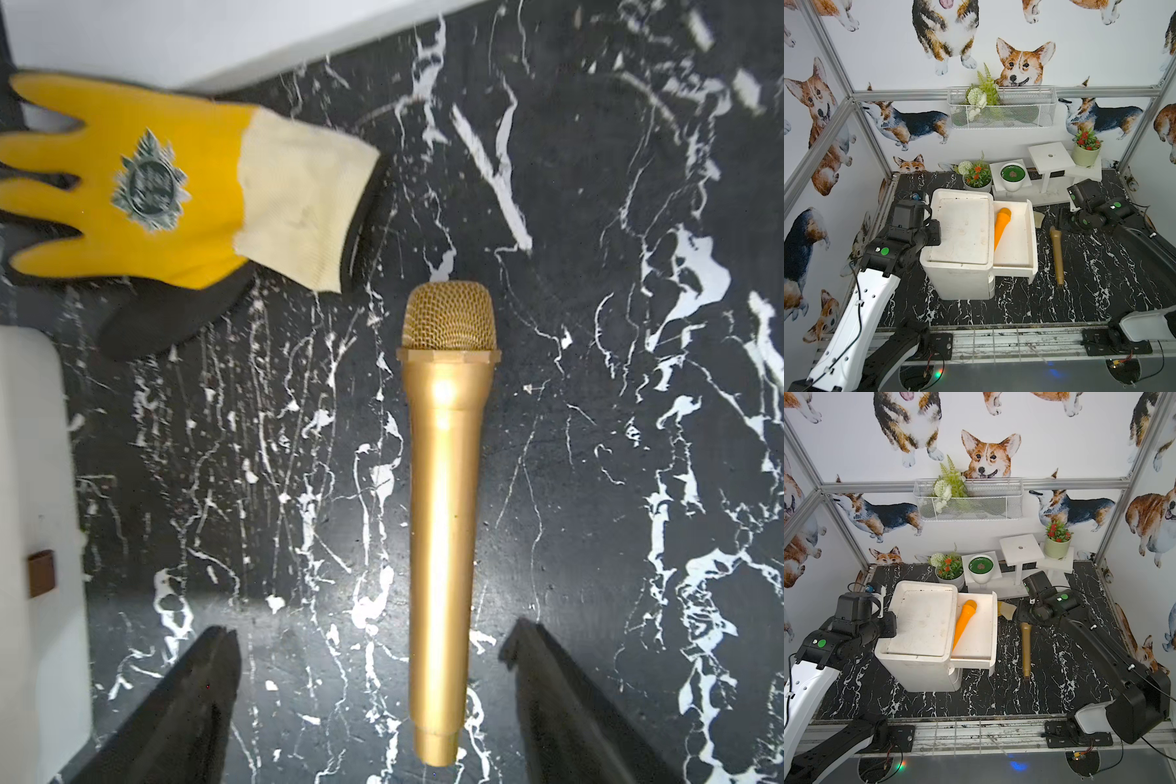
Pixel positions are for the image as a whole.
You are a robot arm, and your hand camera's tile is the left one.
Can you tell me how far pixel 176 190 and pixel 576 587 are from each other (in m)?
0.29

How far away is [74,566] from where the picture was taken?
0.27 m

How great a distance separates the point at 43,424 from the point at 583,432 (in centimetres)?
31.1

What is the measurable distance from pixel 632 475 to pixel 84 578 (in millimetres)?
341

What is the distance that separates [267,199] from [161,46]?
0.10m

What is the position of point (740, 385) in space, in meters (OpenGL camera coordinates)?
(0.172, 0.003, -0.225)

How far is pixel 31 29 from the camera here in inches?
9.67

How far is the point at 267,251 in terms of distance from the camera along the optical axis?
223 mm

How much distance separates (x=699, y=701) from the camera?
236mm

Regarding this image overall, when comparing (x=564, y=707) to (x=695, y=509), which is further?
(x=695, y=509)

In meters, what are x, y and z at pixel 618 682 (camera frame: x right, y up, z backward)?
(0.122, -0.147, -0.241)

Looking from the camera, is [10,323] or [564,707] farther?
[10,323]

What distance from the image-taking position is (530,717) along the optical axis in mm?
84

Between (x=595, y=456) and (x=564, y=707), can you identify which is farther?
(x=595, y=456)

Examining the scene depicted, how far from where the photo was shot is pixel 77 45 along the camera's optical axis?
0.24 metres

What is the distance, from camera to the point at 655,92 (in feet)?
0.73

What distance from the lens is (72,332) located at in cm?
27.2
